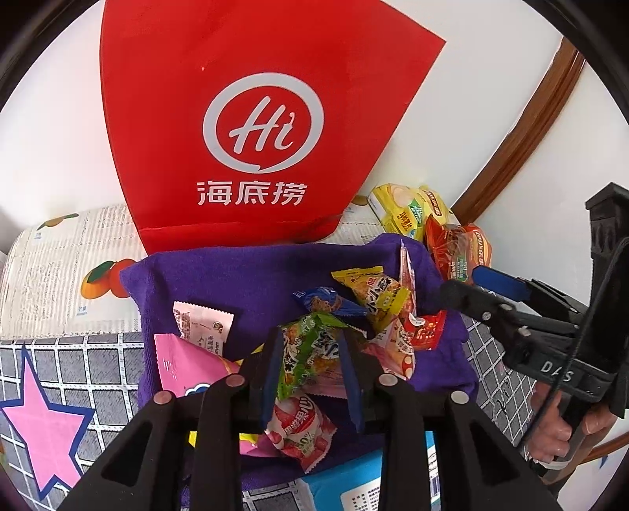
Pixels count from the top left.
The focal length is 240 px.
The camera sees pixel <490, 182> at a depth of 0.45 m.
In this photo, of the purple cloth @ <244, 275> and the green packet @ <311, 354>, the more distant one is the purple cloth.
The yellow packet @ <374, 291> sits 0.24 m from the camera.
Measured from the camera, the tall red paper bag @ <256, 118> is 0.13 m away.
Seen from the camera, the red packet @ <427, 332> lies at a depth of 0.24 m.
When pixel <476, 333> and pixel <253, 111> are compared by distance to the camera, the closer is pixel <253, 111>.
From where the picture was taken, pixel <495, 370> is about 0.28 m away.
